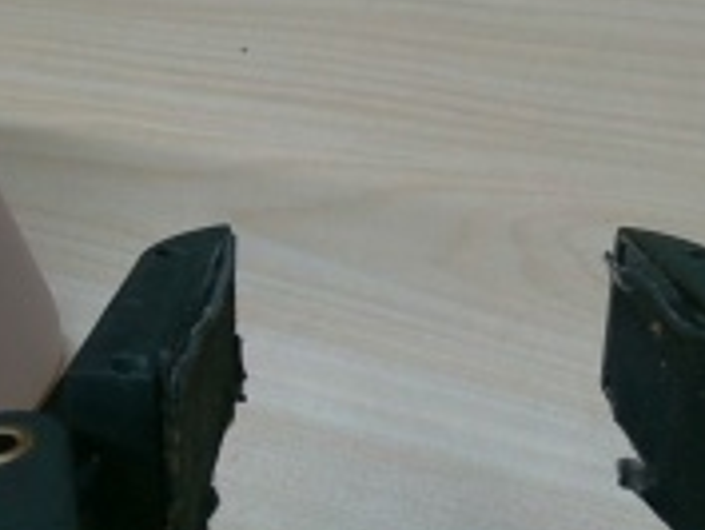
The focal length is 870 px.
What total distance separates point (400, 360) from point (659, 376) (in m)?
0.117

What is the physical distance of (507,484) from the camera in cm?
17.9

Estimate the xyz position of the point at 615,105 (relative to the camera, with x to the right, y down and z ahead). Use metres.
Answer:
(0.077, -0.047, 0.253)

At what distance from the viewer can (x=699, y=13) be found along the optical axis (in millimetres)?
280

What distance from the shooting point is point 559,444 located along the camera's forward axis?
0.184 metres

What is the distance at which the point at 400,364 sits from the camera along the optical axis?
20.1 centimetres

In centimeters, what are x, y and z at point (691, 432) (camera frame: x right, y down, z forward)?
(3.1, 1.5, 8.0)

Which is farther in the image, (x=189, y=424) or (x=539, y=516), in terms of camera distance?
(x=539, y=516)

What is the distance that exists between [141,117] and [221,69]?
3.2cm

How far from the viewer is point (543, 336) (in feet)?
0.663

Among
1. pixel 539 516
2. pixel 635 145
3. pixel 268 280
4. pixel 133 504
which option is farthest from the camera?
pixel 635 145

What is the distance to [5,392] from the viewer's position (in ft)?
0.602

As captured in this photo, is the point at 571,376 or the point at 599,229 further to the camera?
the point at 599,229

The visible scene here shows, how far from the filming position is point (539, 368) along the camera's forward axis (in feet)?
0.646

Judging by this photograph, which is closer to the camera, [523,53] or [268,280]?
[268,280]

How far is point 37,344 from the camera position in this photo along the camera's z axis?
190 millimetres

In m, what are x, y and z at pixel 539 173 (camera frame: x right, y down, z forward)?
(0.051, -0.025, 0.238)

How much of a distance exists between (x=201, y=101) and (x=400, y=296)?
0.102 metres

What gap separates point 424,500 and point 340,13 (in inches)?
7.08

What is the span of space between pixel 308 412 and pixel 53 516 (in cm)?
13.5

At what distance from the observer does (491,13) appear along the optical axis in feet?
0.951

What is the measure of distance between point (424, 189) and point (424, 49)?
0.065 meters

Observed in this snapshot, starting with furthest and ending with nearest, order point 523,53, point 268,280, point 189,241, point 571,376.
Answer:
point 523,53, point 268,280, point 571,376, point 189,241
